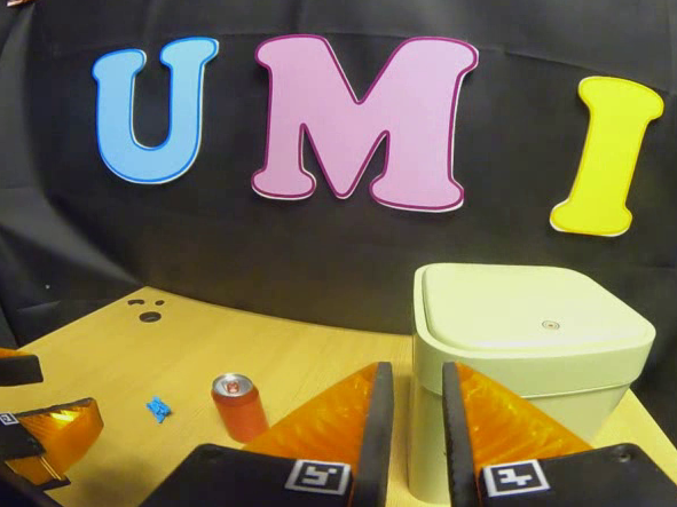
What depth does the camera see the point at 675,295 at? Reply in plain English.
Somewhere near 521 mm.
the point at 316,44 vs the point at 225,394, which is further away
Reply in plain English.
The point at 316,44, I'd say.
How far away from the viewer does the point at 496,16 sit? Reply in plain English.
Maybe 404 mm.
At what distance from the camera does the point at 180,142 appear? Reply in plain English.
The camera is 607 mm from the point at 180,142.
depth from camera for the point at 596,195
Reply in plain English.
Depth: 486 mm.
